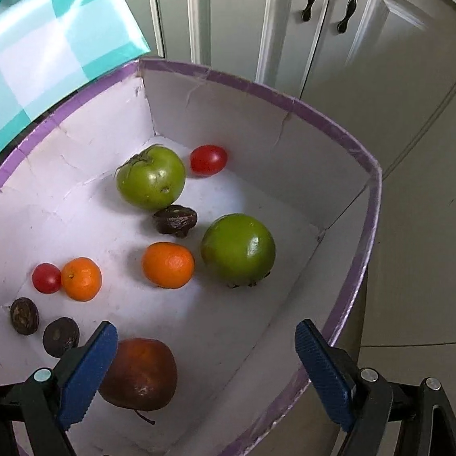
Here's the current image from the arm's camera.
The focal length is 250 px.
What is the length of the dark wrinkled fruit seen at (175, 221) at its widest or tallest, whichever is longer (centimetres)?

4.3 centimetres, roughly.

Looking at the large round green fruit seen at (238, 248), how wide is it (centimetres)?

I'd estimate 6.5 centimetres.

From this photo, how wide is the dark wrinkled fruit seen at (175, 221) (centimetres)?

Roughly 3.0 centimetres.

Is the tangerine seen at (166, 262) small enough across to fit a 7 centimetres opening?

Yep

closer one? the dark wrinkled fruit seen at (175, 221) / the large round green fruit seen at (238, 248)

The large round green fruit sits closer.

